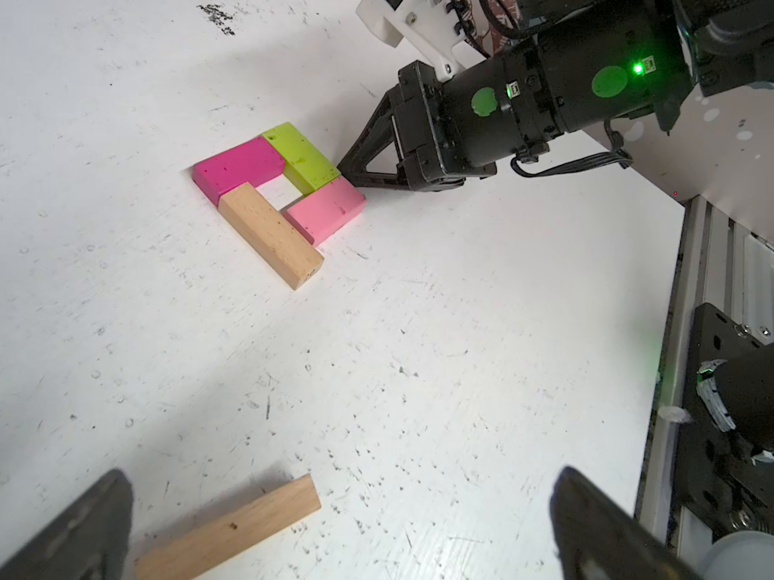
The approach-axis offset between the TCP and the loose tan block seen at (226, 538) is 4.2 centimetres.
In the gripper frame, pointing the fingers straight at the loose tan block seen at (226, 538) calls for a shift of 4.5 centimetres left and 9.0 centimetres down.
